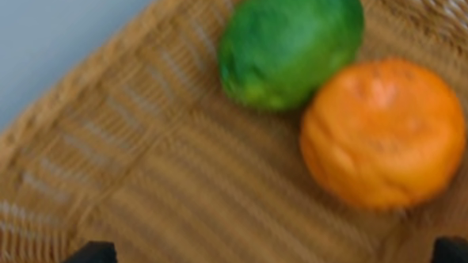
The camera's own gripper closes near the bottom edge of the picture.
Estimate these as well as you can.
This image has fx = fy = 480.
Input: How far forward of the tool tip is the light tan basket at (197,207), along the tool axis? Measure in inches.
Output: about 4.4in
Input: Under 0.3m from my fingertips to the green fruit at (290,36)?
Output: yes
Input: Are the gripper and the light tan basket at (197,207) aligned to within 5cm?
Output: no
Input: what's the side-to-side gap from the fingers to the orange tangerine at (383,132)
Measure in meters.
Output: right: 0.050m
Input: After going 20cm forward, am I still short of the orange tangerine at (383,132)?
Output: no
